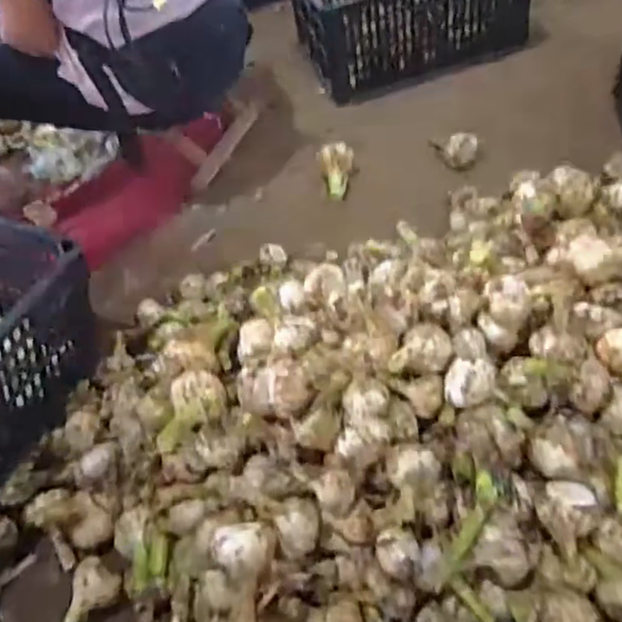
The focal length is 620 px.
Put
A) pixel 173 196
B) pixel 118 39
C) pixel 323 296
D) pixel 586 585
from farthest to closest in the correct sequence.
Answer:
pixel 173 196 > pixel 118 39 > pixel 323 296 > pixel 586 585

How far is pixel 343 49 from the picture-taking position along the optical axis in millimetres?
1130

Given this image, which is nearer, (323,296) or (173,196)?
(323,296)

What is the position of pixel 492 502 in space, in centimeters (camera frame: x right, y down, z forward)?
(16.2, 16.7, 59.4)

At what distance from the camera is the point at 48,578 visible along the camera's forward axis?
0.740 meters

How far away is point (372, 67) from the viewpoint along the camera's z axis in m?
1.171

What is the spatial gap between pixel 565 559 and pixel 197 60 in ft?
2.892

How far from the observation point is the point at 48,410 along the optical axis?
0.851 metres

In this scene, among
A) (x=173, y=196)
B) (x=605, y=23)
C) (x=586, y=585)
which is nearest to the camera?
(x=586, y=585)

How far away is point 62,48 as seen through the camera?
2.772 ft

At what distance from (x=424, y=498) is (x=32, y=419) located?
1.661 feet

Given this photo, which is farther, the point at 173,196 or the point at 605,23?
the point at 605,23

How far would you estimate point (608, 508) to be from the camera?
2.016 feet

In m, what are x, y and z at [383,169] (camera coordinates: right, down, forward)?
(0.133, -0.263, 1.124)

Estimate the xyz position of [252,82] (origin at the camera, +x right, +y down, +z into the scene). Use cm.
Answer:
(-12.1, -47.0, 122.7)

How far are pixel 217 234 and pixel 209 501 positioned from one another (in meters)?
0.518

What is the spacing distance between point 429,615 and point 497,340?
0.278m

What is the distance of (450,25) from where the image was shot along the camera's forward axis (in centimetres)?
114.7

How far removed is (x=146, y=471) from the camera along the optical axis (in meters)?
0.712

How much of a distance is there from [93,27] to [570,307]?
71.8 cm

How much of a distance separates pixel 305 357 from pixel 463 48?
0.814m

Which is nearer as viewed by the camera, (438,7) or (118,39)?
(118,39)

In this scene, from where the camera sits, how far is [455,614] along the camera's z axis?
67.2 cm
